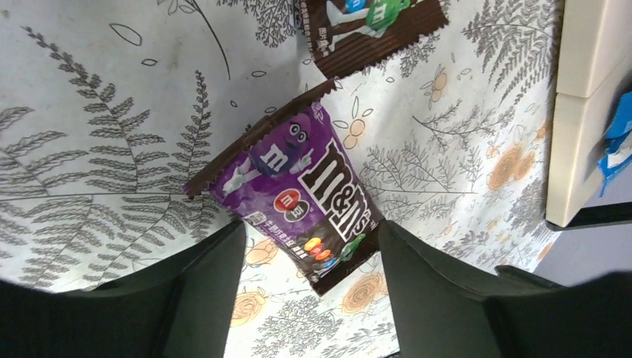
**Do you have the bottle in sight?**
No.

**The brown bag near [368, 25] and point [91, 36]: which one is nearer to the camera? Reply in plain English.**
Comparing the brown bag near [368, 25] and point [91, 36], the smaller distance from the camera belongs to point [91, 36].

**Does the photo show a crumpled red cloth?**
No.

